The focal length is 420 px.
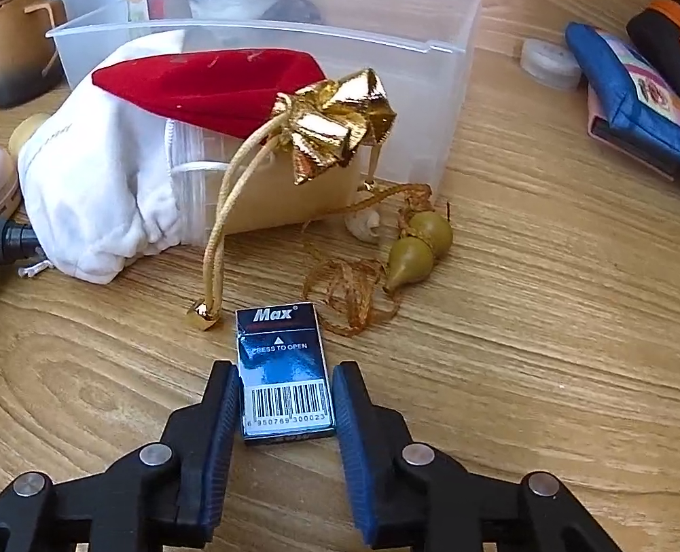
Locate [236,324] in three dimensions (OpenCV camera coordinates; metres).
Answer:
(-0.033, 0.016, 0.131)

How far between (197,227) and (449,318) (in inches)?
3.76

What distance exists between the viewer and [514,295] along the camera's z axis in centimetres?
16.1

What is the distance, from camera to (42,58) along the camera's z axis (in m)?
0.264

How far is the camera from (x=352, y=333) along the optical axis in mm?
144

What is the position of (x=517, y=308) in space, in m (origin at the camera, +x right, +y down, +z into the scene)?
(0.072, 0.013, 0.157)

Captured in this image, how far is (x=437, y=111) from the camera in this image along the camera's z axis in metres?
0.162

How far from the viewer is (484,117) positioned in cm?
26.7

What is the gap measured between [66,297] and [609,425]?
0.709 ft

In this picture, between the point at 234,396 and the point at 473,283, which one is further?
the point at 473,283

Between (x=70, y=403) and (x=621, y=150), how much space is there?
36.8 cm

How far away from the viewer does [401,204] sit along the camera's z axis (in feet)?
0.623

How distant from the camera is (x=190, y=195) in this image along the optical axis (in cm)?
12.3

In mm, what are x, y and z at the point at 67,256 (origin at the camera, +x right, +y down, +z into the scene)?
(-98, -7, 128)

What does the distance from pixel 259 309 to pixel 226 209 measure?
0.132 ft

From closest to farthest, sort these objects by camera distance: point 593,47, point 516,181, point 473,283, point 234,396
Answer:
point 234,396 < point 473,283 < point 516,181 < point 593,47

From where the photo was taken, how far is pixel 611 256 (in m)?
0.183

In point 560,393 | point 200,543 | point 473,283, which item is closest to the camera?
point 200,543

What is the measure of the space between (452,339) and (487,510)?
0.271 feet

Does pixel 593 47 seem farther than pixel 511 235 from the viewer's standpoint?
Yes

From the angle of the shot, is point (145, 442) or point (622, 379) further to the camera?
point (622, 379)

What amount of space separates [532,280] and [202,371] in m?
0.137

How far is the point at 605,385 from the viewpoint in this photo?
0.135m
